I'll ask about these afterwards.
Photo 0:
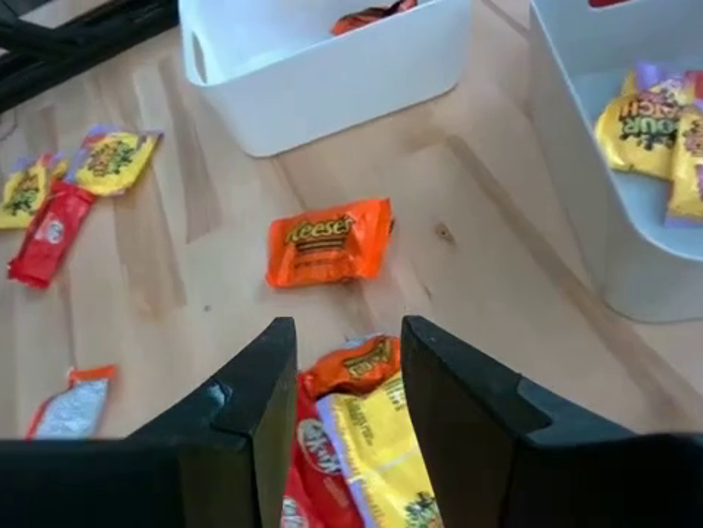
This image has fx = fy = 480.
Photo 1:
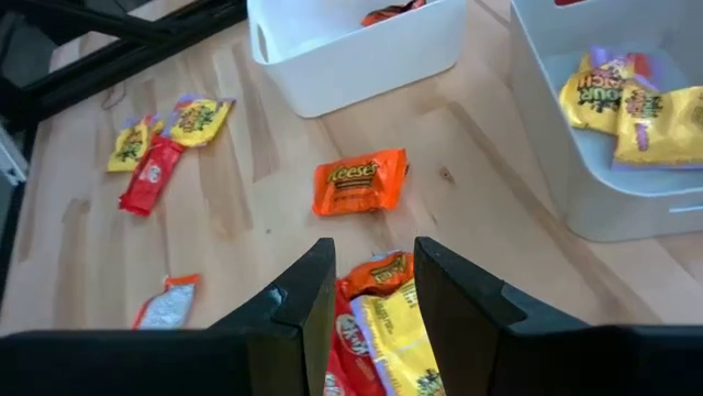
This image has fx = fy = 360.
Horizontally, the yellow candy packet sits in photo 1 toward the left.
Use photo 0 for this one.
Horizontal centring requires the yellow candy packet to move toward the right.
